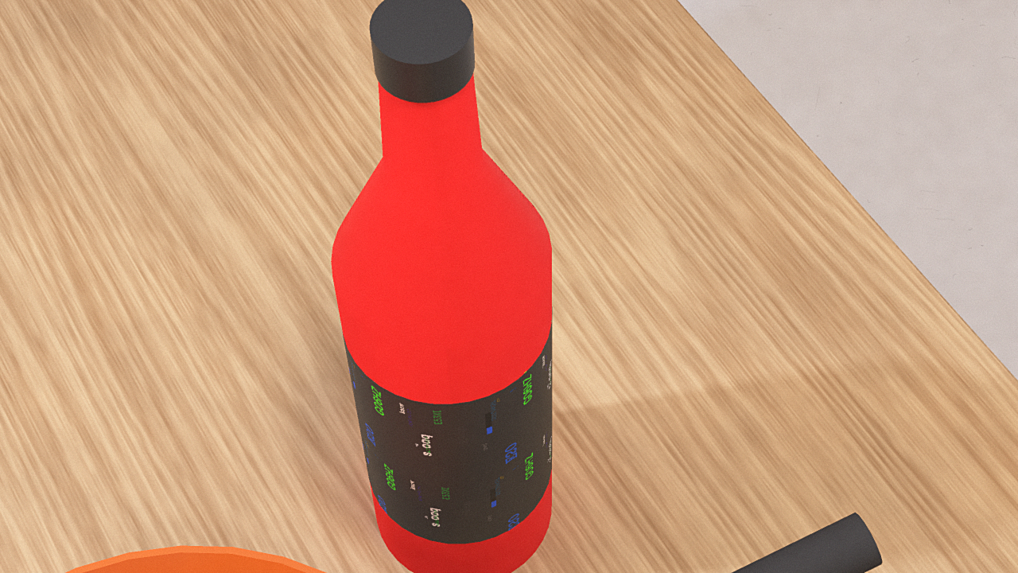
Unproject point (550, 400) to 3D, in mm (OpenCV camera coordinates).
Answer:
(16, 44, 669)

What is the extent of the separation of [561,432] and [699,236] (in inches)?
4.94

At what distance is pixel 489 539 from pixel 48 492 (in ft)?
0.66

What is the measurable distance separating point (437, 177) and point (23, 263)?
1.177ft

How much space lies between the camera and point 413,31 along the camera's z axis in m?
0.51

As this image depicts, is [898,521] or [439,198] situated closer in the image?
[439,198]

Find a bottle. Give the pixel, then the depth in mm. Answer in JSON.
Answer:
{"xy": [446, 313], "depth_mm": 573}

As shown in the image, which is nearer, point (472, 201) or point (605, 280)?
point (472, 201)

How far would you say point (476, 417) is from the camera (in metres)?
0.62

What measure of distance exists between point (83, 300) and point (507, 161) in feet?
0.70

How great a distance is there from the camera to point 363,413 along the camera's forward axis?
650mm

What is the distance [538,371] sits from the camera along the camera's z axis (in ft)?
2.06

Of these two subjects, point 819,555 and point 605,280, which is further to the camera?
point 605,280

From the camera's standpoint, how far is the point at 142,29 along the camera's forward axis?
915mm

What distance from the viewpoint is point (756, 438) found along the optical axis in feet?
2.53

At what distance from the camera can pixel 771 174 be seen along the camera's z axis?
853 millimetres

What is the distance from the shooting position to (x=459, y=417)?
0.62m

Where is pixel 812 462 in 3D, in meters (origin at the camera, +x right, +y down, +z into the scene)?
(0.132, 0.077, 0.763)
